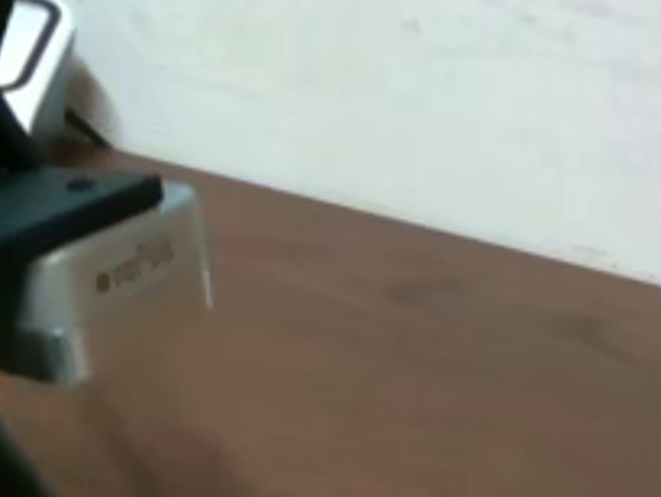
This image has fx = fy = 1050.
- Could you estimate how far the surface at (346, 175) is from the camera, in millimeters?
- The camera is 612 mm from the surface at (346, 175).
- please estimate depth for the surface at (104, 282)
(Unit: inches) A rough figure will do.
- 7 in, roughly.
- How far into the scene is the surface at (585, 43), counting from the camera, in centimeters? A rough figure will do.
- 57 cm.
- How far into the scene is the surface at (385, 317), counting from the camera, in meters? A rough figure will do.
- I'd say 0.51 m.
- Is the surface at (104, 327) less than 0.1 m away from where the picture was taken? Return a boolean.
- False
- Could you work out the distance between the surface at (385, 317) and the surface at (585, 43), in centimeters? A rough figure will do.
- Close to 18 cm.
